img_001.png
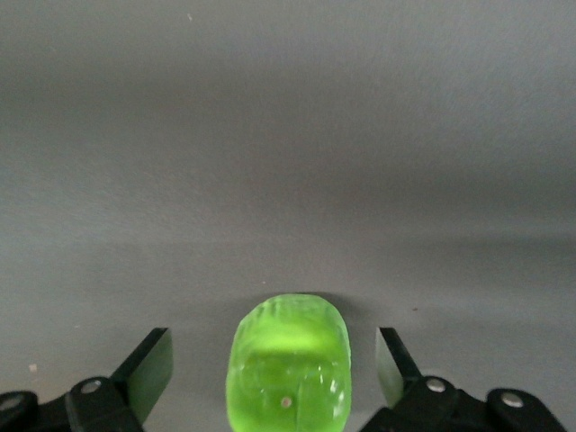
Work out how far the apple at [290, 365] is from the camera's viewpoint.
The depth is 5.7 inches.

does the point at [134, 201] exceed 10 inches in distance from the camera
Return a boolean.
False

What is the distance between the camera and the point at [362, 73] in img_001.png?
8.1 inches.

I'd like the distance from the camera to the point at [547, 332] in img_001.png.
Estimated at 8.0 inches.

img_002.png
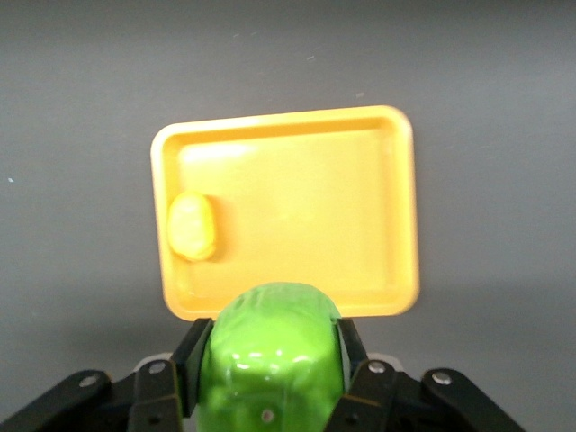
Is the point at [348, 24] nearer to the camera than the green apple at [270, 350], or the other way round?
The green apple at [270, 350] sits closer.

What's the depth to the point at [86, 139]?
19.1 inches.

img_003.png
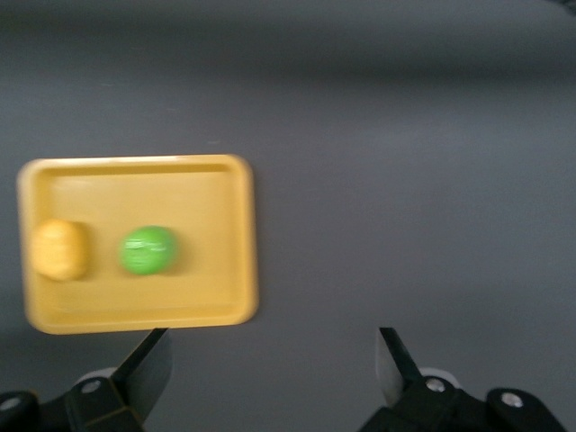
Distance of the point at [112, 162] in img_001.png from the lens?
8.3 inches, roughly.

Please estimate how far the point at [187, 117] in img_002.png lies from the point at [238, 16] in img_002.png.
The distance is about 5.8 inches.

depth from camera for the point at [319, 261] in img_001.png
It's roughly 8.2 inches from the lens.

